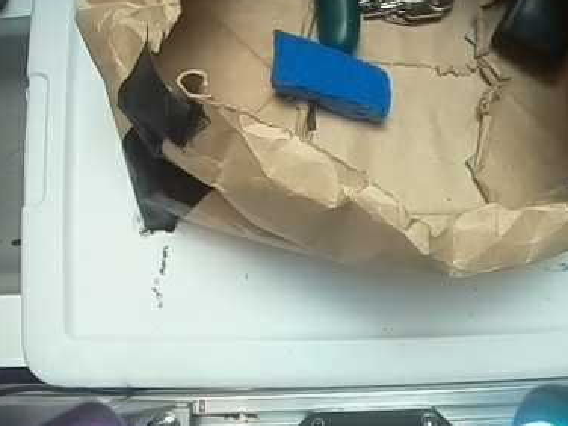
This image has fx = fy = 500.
Prompt: The spot at pixel (322, 242) — depth (metres)? Number only.
Response: 0.208

Prompt: Which sits closer to the camera, the spot at pixel (476, 83) or the spot at pixel (295, 172), in this frame?
Response: spot at pixel (295, 172)

Prompt: What's the depth to the spot at pixel (219, 188) (metres)? Number only.
Response: 0.207

